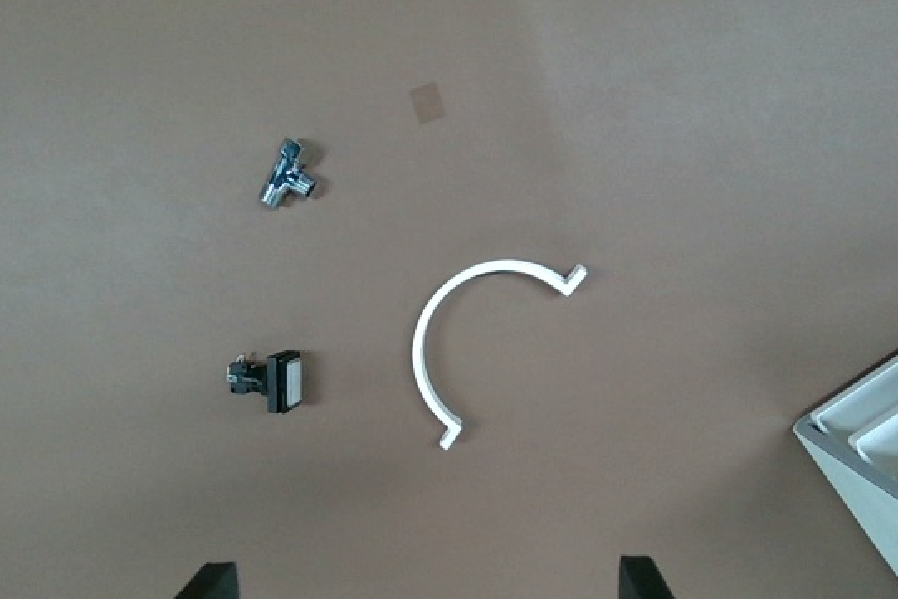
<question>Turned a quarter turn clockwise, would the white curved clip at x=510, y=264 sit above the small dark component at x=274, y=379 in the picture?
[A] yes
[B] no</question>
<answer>B</answer>
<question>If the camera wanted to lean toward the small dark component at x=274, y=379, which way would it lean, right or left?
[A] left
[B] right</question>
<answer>A</answer>
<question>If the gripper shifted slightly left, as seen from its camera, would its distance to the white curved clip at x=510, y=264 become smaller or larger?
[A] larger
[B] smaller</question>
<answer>A</answer>
